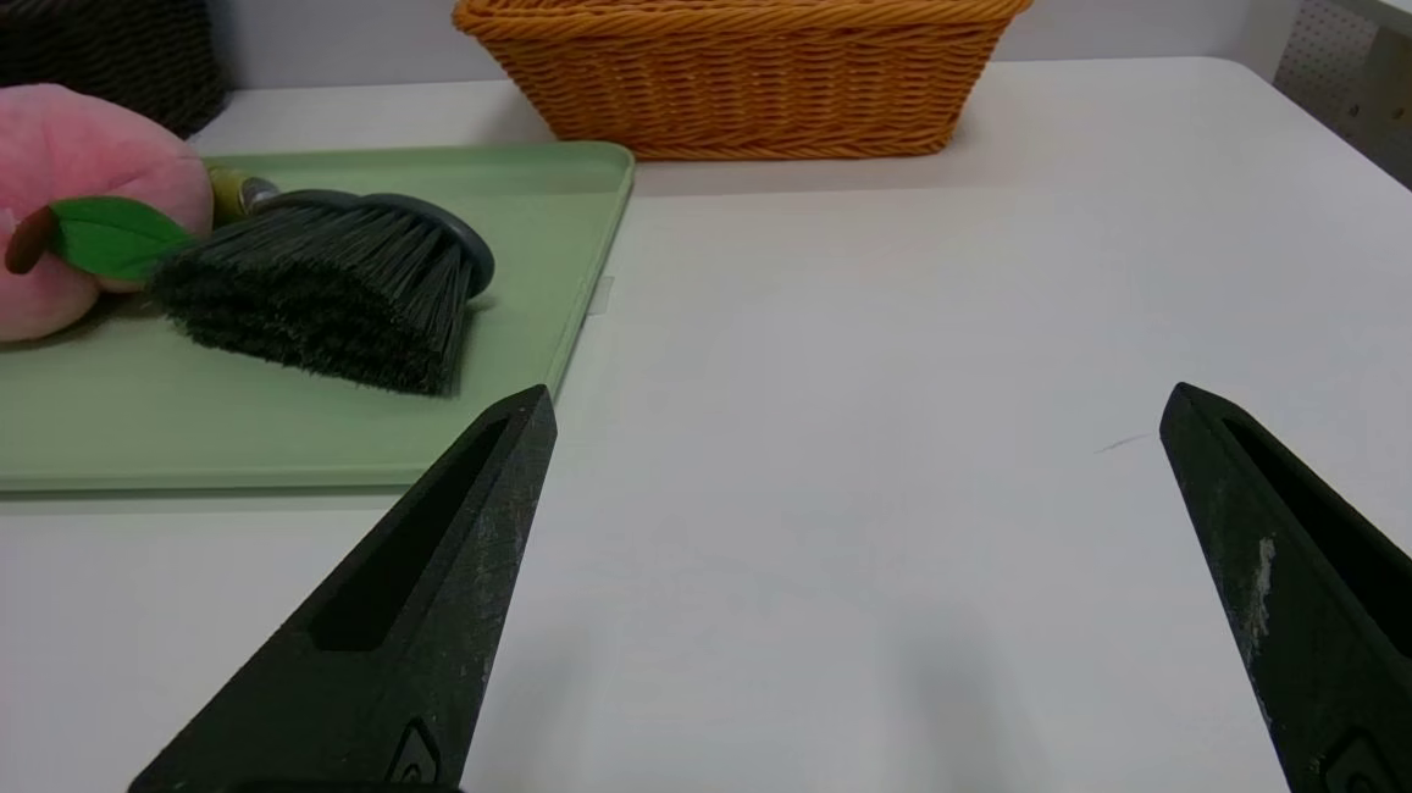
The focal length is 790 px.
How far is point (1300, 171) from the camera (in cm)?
41.9
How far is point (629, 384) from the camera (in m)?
0.303
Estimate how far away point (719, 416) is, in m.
0.287
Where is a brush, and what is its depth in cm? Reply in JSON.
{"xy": [322, 288], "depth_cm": 27.6}
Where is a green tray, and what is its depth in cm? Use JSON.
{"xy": [138, 410], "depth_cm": 29.9}
